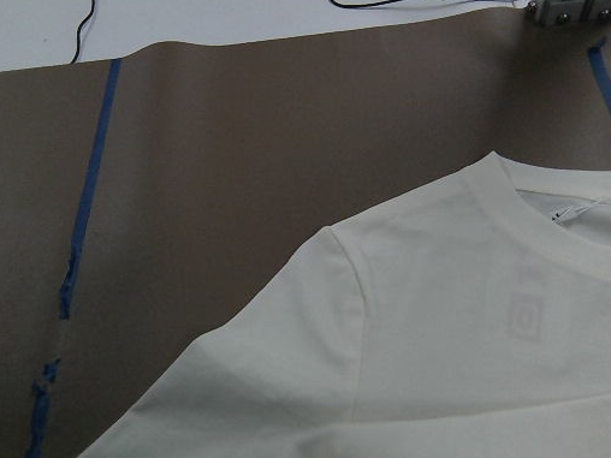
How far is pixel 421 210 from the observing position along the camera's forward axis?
384mm

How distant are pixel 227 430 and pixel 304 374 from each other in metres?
0.055

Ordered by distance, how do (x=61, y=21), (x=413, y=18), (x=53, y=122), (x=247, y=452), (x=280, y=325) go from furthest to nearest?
1. (x=61, y=21)
2. (x=413, y=18)
3. (x=53, y=122)
4. (x=280, y=325)
5. (x=247, y=452)

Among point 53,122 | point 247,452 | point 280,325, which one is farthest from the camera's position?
point 53,122

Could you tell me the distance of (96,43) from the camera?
2.245ft

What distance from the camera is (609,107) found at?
415 millimetres

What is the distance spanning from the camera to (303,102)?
451mm

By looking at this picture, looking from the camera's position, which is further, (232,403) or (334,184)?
(334,184)

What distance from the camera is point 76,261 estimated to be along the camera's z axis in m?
0.392

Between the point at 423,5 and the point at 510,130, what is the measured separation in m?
0.310

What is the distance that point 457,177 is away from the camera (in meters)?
0.396

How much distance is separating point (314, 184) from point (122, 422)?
0.667ft

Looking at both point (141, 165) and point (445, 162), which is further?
point (141, 165)

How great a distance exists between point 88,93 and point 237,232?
21.1cm

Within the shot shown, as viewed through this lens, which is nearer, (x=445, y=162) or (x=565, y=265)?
(x=565, y=265)

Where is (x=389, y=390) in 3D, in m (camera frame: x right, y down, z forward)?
(0.048, 0.093, 0.323)

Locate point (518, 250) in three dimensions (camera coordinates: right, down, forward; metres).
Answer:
(0.136, 0.014, 0.361)

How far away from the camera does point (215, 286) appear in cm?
37.0

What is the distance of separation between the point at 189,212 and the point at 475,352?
21.6cm

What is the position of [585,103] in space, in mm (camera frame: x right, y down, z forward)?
(207, -93, 420)

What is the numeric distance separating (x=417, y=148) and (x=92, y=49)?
467mm

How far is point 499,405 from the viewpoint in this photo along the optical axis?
1.020ft

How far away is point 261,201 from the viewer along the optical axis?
0.403 m
